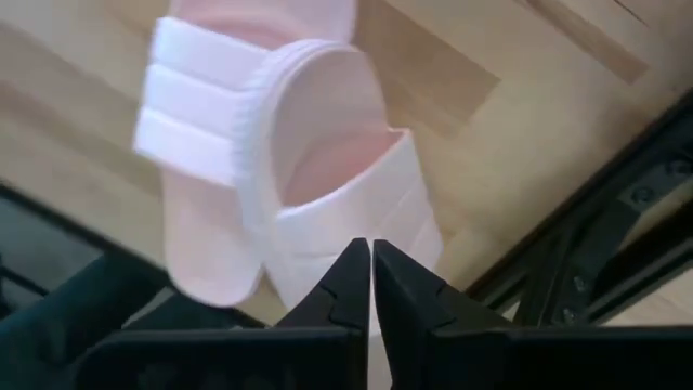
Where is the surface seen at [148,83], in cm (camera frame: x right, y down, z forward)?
(-10.0, -5.6, 17.6)

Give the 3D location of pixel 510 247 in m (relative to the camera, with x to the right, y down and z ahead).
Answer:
(0.114, 0.036, 0.241)

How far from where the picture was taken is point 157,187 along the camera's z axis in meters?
0.269

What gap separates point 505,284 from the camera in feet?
0.767

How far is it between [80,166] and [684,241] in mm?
412

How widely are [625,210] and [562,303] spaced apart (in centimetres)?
6.1

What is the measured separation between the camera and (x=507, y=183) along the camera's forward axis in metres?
0.220

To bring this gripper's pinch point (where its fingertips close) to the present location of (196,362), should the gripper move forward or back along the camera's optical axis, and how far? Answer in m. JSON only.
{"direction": "back", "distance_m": 0.076}

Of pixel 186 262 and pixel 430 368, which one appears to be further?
pixel 186 262

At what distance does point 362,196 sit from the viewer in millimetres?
146

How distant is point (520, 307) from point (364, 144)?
13.3cm

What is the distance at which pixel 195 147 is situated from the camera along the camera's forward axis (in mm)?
177

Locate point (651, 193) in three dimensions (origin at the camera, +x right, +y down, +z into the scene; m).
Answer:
(0.159, -0.001, 0.180)

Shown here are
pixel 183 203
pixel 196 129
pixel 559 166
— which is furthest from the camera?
pixel 183 203

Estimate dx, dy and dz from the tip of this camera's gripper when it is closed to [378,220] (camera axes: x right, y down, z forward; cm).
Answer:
(0.4, -0.7, 4.6)

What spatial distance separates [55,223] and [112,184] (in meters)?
0.089

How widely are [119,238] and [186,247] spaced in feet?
0.291

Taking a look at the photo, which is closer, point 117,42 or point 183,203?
point 117,42

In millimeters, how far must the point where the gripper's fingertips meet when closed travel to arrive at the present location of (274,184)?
52

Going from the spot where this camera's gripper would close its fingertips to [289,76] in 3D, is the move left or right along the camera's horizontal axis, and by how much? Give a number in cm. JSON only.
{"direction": "left", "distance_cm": 3.1}

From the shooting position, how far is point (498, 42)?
185mm

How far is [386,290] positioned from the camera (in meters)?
0.086

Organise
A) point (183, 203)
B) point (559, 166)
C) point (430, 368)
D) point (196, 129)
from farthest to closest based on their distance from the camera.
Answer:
point (183, 203) → point (559, 166) → point (196, 129) → point (430, 368)

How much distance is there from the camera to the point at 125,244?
0.305 m

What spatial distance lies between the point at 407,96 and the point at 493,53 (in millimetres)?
50

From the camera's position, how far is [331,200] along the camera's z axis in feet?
0.456
